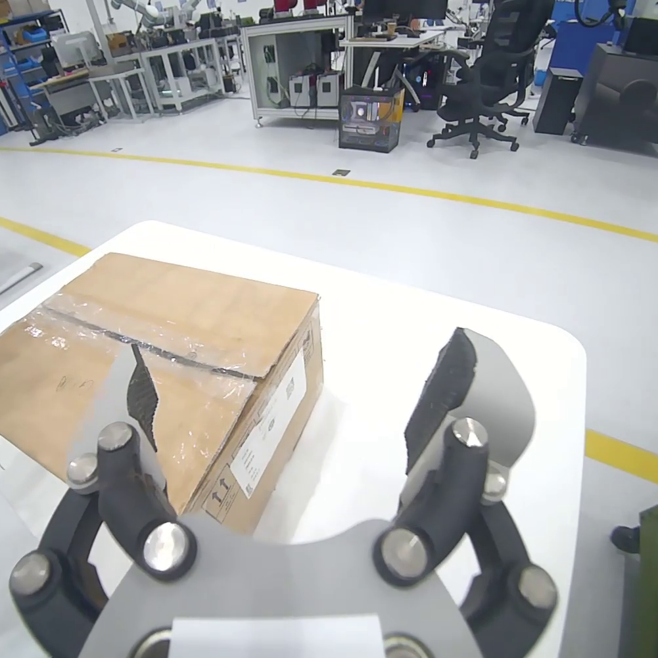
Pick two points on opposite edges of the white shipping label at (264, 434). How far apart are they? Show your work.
Actual size ≈ 12.7 cm
Endpoints: (239, 483), (304, 360)
Size in the image = sqrt((304 - 239)^2 + (483 - 360)^2) = 139 px
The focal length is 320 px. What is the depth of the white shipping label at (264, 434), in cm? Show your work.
Distance from the camera = focal length * actual size / size in the image = 320 * 12.7 / 139 = 29.2 cm
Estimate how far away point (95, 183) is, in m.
2.768
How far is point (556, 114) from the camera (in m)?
2.487
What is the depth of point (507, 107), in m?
2.276
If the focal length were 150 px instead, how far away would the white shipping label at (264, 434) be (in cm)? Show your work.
Distance from the camera = focal length * actual size / size in the image = 150 * 12.7 / 139 = 13.7 cm
